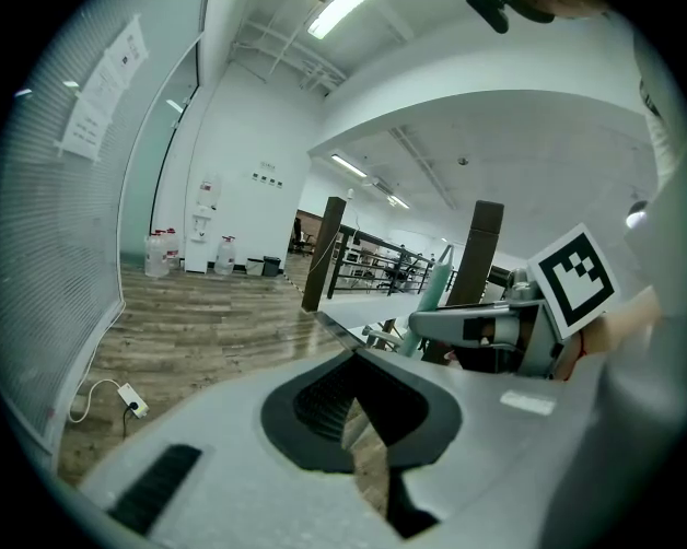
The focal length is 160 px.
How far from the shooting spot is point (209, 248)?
1.971m

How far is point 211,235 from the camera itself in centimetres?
194.7

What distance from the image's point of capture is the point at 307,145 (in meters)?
2.309

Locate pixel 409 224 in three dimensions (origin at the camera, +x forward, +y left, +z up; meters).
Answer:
(6.050, -2.597, 1.959)

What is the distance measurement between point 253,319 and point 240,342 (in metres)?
0.330

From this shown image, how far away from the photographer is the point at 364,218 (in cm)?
636.5

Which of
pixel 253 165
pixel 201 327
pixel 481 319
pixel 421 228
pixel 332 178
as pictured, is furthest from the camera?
pixel 421 228

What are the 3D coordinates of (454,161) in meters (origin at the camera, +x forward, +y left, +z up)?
(2.899, -2.560, 2.626)

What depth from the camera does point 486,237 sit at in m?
0.614

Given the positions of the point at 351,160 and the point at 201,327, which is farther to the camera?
the point at 351,160

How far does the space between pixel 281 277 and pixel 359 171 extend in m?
3.594

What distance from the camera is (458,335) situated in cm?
12.5

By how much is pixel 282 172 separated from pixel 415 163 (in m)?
3.336

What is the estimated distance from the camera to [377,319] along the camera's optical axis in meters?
2.815

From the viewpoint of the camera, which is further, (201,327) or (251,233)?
(251,233)

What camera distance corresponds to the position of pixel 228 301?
1.505 m

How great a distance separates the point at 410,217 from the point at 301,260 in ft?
14.791

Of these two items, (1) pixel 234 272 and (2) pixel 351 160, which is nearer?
(1) pixel 234 272

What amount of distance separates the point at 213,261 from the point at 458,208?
692.1 centimetres

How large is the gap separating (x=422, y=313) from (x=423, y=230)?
6.547 m

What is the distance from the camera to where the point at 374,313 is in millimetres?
2683

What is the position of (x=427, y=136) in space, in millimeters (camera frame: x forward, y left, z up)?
(2517, -1688, 2827)

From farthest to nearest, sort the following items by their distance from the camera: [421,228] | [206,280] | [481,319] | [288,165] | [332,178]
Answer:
[421,228] > [332,178] > [288,165] > [206,280] > [481,319]
